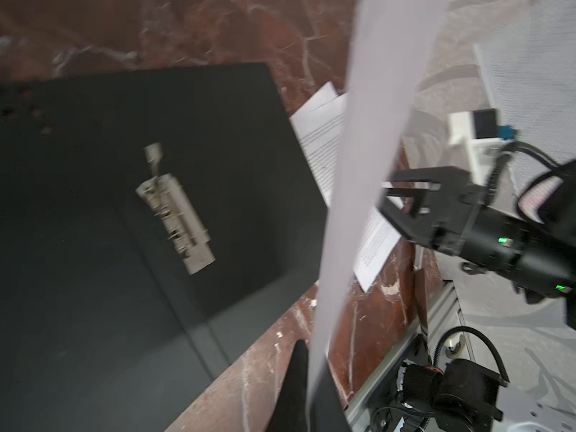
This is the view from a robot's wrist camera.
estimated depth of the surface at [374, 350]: 0.412 m.
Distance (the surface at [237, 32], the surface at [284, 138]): 0.154 m.
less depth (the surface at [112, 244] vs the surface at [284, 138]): The surface at [112, 244].
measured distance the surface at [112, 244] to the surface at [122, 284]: 0.035 m.
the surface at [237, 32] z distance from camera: 0.355 m.
